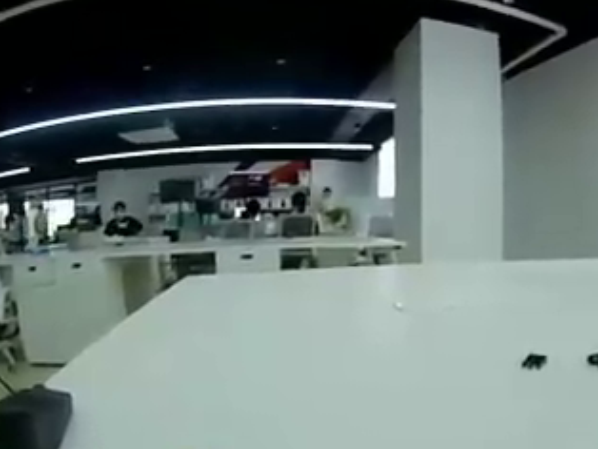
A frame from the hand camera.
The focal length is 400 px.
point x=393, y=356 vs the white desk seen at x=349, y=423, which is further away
That's point x=393, y=356.
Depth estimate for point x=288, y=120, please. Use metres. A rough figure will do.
Roughly 5.48 metres.
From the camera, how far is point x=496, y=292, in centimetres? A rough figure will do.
It's roughly 67 centimetres from the lens.
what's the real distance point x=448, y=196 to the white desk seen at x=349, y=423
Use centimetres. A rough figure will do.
Straight line: 285 centimetres.
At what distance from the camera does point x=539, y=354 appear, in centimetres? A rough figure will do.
Close to 34 centimetres.
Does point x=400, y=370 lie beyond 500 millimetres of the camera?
Nope
